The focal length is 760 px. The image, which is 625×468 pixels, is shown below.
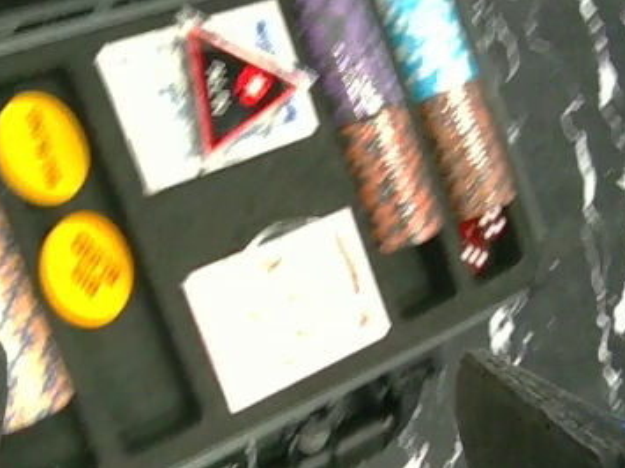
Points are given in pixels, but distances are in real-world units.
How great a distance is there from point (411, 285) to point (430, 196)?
57 millimetres

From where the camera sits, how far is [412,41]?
40.5 cm

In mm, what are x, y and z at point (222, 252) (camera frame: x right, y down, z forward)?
(-43, 9, 354)

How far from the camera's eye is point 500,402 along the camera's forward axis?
0.126m

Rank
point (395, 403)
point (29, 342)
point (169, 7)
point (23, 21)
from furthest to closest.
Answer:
point (395, 403) > point (169, 7) > point (23, 21) > point (29, 342)

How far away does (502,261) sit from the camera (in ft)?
1.469

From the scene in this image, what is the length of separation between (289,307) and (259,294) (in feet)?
0.054

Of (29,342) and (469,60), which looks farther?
(469,60)

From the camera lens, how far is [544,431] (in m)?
0.109

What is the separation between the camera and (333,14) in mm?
378

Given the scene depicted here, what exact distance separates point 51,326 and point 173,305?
5.5 centimetres

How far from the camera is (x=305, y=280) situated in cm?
36.3

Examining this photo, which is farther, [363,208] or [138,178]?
[363,208]

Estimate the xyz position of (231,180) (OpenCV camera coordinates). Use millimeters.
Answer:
(-39, -25, 359)

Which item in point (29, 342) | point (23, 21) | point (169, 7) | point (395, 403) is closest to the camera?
point (29, 342)

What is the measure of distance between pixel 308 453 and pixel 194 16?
0.230 m

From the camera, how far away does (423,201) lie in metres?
0.390

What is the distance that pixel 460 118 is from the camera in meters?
0.409

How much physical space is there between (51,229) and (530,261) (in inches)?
10.50

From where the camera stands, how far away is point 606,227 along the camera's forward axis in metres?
0.548

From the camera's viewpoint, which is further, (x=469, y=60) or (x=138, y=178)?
(x=469, y=60)

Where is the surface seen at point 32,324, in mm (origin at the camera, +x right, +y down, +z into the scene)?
(-116, 37, 303)

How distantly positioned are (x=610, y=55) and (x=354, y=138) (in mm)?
268
